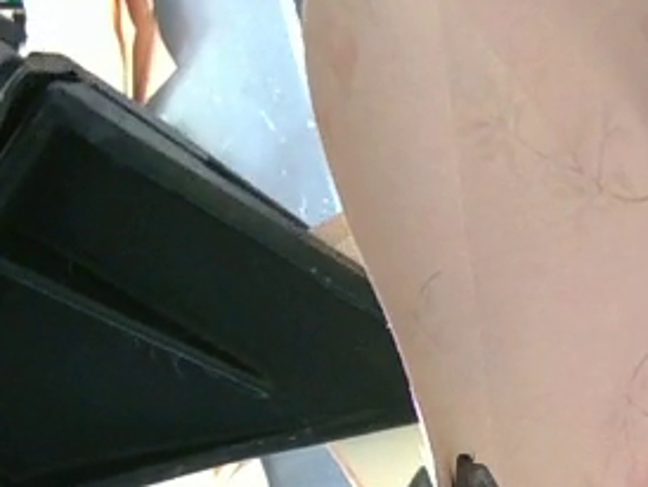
3D distance between pixel (564, 291) and pixel (415, 171): 3.6 centimeters
true distance pixel (230, 67) to pixel (433, 112): 35.3 centimeters
more remote of pixel (230, 67) and pixel (410, 166): Pixel (230, 67)
